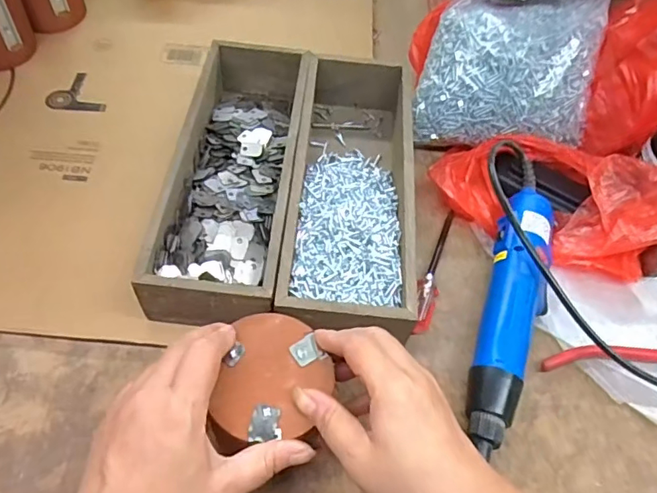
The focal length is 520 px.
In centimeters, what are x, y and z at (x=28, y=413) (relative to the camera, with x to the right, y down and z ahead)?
(-21.9, 12.2, 36.8)

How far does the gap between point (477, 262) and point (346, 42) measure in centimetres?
31.7

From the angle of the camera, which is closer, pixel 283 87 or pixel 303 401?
pixel 303 401

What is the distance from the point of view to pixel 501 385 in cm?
38.2

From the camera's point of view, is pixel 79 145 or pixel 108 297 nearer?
pixel 108 297

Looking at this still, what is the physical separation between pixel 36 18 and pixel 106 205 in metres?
0.266

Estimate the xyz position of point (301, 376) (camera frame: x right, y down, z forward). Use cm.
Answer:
(-1.7, 7.7, 30.8)

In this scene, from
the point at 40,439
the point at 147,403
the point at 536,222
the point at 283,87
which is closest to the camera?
the point at 147,403

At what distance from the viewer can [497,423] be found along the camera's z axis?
1.233 feet

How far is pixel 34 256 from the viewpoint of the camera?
1.418ft

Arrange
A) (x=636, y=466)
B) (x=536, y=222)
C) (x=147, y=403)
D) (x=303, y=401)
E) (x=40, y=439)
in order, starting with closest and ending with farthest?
(x=147, y=403), (x=303, y=401), (x=40, y=439), (x=636, y=466), (x=536, y=222)

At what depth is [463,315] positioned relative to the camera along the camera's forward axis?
1.482 ft

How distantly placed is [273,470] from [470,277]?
26.8 cm

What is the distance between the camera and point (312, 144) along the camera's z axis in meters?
0.519

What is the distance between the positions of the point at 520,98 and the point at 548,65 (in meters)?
0.037

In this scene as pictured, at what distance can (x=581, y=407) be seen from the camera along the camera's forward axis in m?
0.420

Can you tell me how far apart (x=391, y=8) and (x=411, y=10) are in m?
0.028

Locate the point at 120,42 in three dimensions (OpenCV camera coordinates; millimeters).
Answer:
(-238, -234, 586)

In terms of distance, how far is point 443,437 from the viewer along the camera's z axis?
0.256m

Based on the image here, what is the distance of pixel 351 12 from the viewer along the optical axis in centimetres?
66.3

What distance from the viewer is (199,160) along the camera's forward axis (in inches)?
18.54

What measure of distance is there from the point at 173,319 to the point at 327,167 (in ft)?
0.661

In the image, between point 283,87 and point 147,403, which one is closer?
point 147,403
